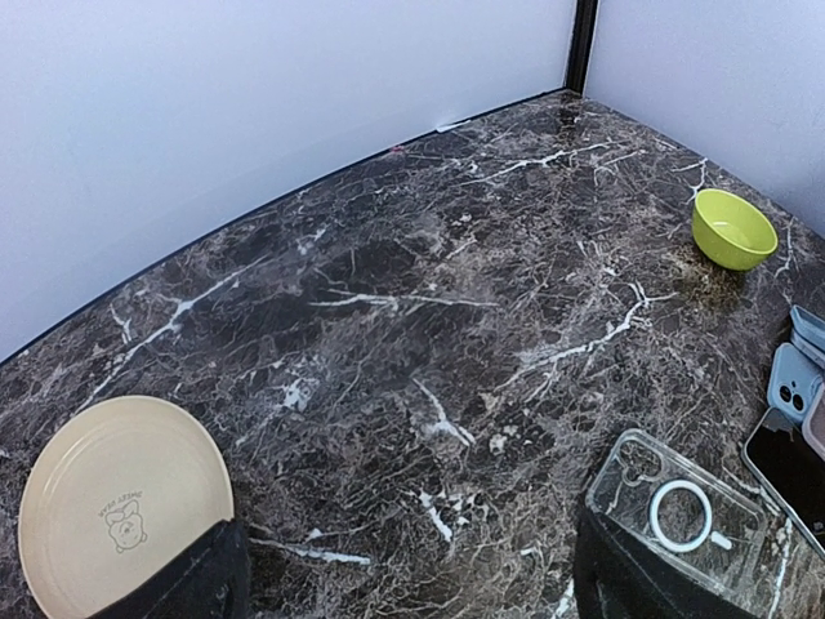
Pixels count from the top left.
**Tell me the sideways distance I'd have to cover to line up with the phone at (768, 458). [cm]**
30.1cm right.

**In this wrist-cam shot, is the cream plate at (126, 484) on the left or the right side of the fingers?**
Left.

**How far ahead, along the approach direction, is the phone at (768, 458) from the gripper fingers in cm?**
13.2cm.

